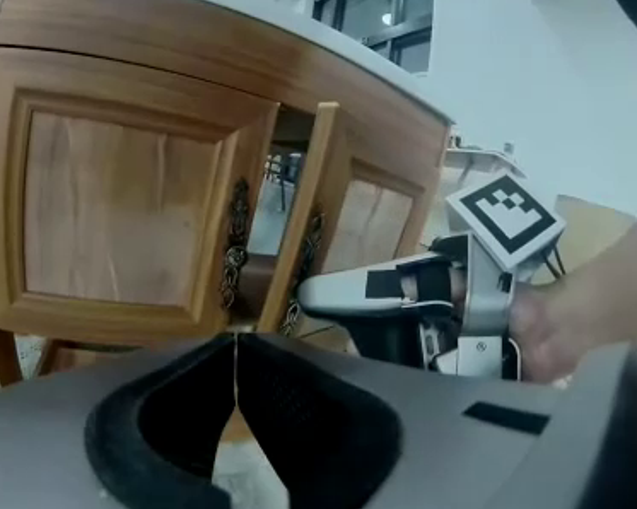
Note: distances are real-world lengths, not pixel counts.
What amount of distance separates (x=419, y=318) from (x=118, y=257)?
256mm

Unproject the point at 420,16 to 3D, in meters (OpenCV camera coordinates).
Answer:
(1.628, -3.005, 2.648)

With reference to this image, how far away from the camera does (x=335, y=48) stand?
0.22 metres

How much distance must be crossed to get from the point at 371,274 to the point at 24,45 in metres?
0.33

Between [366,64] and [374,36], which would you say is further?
[374,36]

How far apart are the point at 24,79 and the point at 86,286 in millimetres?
200

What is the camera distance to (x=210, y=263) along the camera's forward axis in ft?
0.78

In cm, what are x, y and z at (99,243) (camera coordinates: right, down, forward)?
(-19.3, -0.3, 17.8)

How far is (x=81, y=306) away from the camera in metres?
0.19

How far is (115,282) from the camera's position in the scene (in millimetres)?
199

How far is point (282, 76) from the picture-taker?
204 millimetres

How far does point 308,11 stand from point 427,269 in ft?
21.60

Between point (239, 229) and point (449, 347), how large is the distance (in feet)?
0.65

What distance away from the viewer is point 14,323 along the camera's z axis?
0.481ft

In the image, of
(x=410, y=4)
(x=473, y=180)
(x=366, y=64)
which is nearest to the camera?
(x=366, y=64)

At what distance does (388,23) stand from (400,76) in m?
4.50

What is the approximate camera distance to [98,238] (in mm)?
175

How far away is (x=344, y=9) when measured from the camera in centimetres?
383.8

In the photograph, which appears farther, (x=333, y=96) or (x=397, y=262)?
(x=333, y=96)

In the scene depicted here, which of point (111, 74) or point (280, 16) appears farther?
point (280, 16)

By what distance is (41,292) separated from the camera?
0.16 meters

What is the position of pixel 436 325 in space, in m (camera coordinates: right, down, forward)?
(0.087, 0.053, 0.196)

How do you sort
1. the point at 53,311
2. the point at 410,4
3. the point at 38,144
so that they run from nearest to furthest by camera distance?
the point at 38,144, the point at 53,311, the point at 410,4
